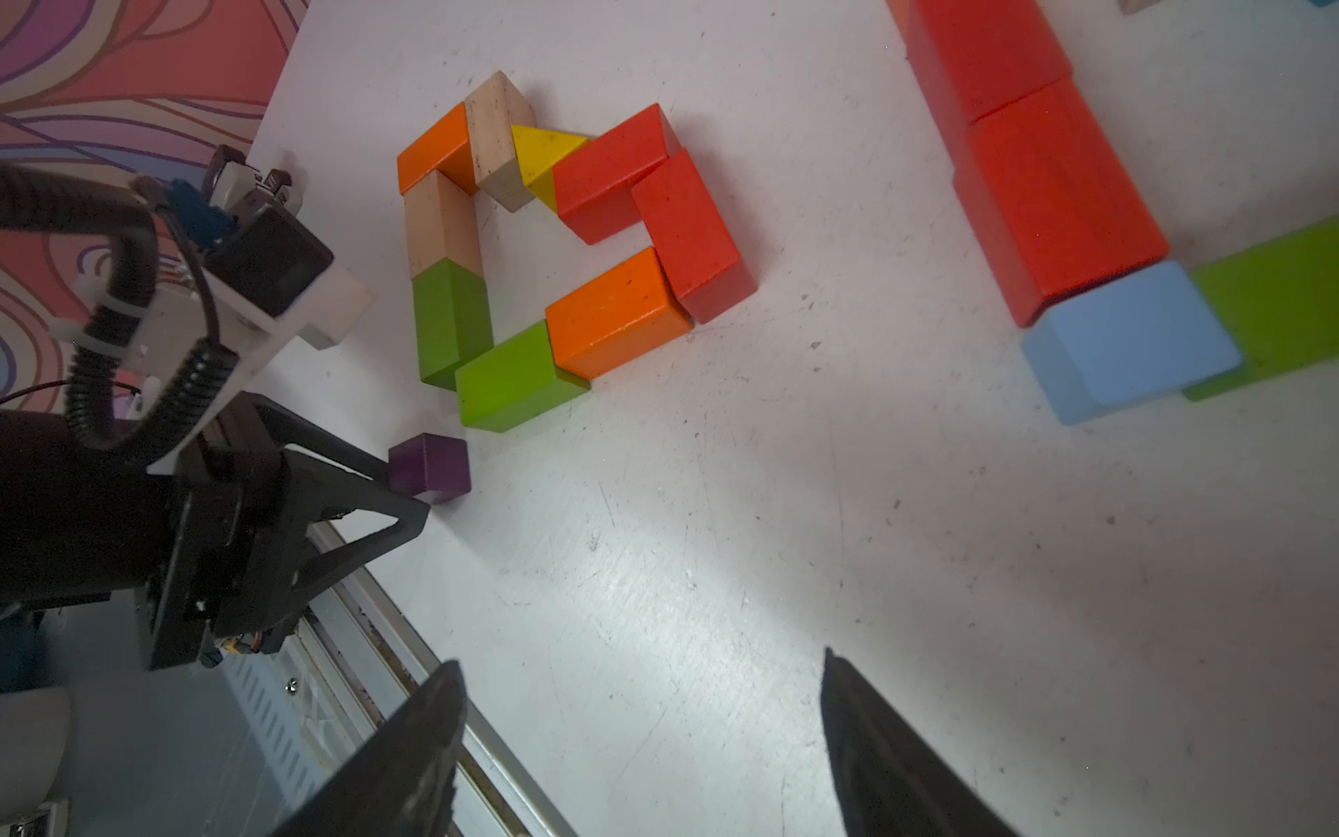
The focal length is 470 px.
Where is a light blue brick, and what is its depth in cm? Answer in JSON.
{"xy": [1118, 347], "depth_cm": 12.8}
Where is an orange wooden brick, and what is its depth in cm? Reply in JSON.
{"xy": [621, 315], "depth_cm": 20.7}
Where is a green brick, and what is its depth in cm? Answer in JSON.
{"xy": [513, 385], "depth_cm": 23.0}
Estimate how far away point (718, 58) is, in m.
0.24
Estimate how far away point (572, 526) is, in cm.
23.1
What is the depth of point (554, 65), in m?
0.30
